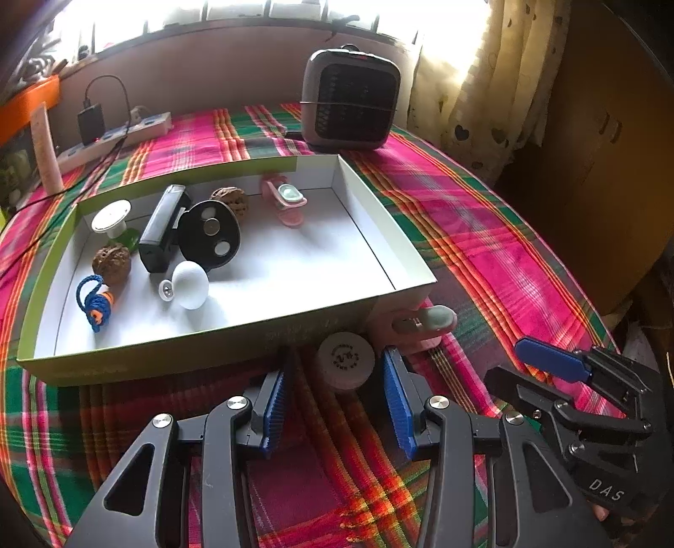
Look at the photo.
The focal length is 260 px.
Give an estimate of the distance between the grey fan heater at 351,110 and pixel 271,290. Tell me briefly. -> ~24.1 centimetres
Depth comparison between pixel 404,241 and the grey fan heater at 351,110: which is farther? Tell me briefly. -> The grey fan heater at 351,110, I'd say.
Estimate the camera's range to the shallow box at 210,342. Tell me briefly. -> Roughly 9.4 centimetres.
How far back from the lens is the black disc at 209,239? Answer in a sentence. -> That's 14.4 centimetres.
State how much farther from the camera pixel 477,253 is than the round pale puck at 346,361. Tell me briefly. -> 10.0 centimetres.
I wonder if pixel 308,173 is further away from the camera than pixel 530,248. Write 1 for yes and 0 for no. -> 0
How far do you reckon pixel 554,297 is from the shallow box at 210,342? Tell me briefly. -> Roughly 29.9 centimetres.
